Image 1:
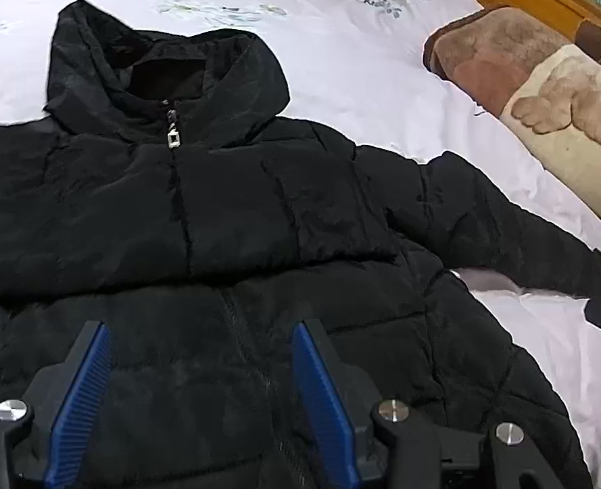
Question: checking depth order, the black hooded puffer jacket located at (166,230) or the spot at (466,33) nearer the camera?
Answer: The black hooded puffer jacket located at (166,230) is nearer.

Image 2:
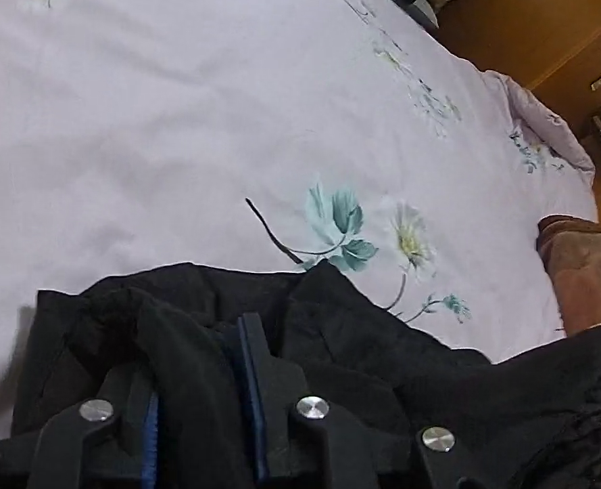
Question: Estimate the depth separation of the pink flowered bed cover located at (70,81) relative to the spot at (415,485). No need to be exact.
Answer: About 158 mm further away.

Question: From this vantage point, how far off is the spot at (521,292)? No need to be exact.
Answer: I'd say 676 mm.

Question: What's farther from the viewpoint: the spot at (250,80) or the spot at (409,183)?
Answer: It's the spot at (409,183).

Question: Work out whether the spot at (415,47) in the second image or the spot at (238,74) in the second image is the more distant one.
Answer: The spot at (415,47) in the second image is deeper.

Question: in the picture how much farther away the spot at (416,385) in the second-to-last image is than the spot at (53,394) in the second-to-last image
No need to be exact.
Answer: 222 mm, approximately.

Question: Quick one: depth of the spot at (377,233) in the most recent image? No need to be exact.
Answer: Around 413 mm.

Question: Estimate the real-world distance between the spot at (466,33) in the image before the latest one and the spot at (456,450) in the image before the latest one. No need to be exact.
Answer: Just about 1052 mm.

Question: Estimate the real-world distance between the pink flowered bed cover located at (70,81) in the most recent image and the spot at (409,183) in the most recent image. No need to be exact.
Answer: Straight line: 401 mm.

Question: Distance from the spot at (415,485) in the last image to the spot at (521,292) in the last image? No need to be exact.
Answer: ~726 mm

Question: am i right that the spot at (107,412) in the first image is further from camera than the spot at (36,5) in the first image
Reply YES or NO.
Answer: NO

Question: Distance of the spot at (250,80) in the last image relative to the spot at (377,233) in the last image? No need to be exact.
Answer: Looks like 191 mm.

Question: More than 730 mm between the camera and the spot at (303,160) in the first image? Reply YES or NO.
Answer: NO

